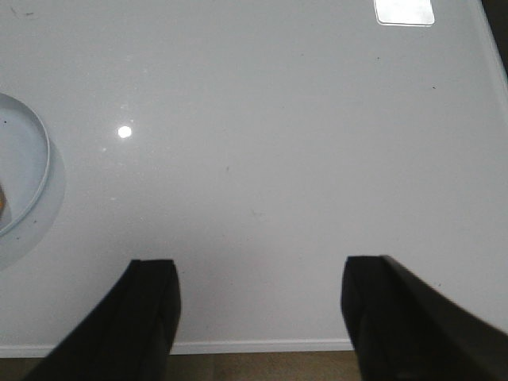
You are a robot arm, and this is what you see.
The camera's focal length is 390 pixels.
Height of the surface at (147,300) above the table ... 30 centimeters.
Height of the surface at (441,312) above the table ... 31 centimeters.
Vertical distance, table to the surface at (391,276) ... 29 centimeters.
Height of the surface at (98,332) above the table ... 30 centimeters.
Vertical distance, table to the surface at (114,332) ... 30 centimeters.
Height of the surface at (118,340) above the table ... 31 centimeters.
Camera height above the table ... 39 centimeters.
